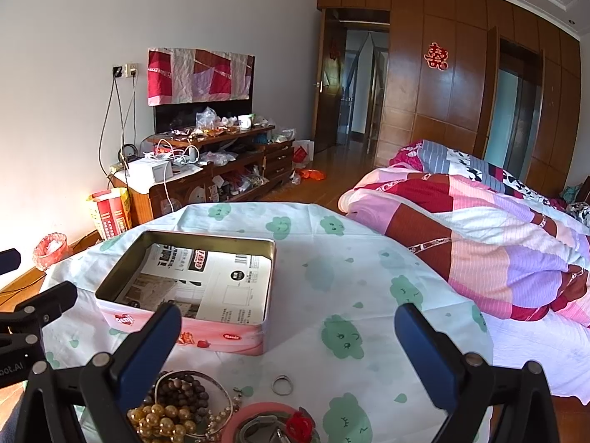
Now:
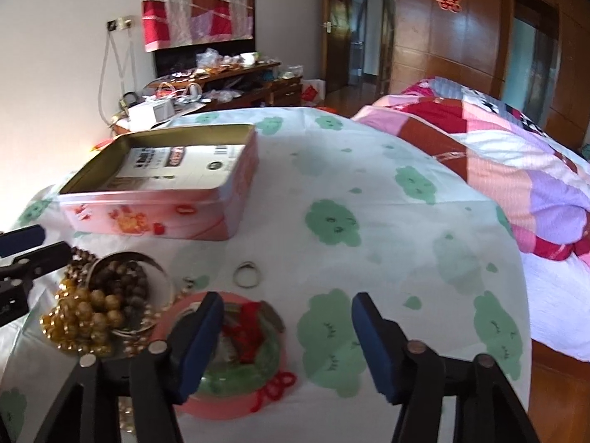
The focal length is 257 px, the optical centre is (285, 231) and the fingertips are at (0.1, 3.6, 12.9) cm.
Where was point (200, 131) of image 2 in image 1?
[223, 241]
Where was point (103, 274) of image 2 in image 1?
[167, 387]
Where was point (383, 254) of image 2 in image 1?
[380, 363]
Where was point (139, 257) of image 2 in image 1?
[193, 373]
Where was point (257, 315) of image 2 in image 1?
[304, 422]
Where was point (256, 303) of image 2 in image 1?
[299, 412]
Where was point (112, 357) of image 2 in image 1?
out of view
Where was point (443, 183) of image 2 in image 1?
[429, 291]
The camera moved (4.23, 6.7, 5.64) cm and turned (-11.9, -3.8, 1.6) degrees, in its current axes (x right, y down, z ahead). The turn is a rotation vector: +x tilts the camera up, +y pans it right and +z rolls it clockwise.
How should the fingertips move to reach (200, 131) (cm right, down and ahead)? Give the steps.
Same point in image 1: (223, 241)
Lens distortion: too large to triangulate
Depth ≈ 28.7 cm
Right of the camera ≈ -10.4 cm
Down from the camera ≈ -12.3 cm
From the fingertips = (right, down, depth) - fingertips = (-10.4, -12.3, 28.7) - (0.1, 3.6, 12.9) = (-10.5, -15.9, 15.8) cm
Between the fingers? no
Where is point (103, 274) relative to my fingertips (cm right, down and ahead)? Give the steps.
Same point in image 1: (167, 387)
Lens distortion: too large to triangulate
Depth ≈ 14.4 cm
Right of the camera ≈ -12.7 cm
Down from the camera ≈ 3.0 cm
From the fingertips = (right, down, depth) - fingertips = (-12.7, 3.0, 14.4) - (0.1, 3.6, 12.9) = (-12.8, -0.6, 1.5) cm
Between the fingers? no
